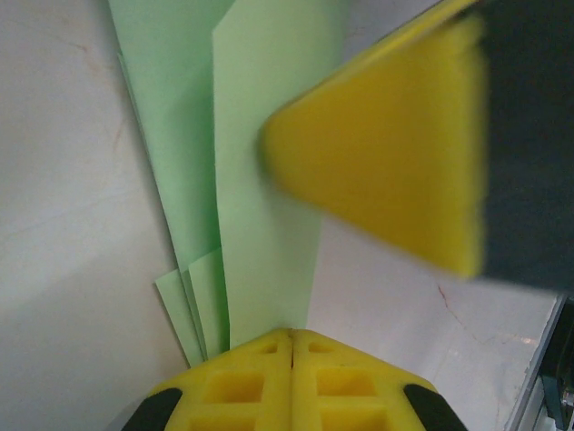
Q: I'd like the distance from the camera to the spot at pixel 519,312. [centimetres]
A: Roughly 22.2 cm
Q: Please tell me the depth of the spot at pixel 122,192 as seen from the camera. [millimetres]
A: Roughly 68 mm
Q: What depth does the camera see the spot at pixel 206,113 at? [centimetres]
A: Roughly 8.0 cm
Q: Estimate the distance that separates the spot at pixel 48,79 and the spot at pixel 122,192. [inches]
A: Roughly 0.9 in
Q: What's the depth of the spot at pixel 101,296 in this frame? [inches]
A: Roughly 2.6 in
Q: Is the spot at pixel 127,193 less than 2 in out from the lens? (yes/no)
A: No
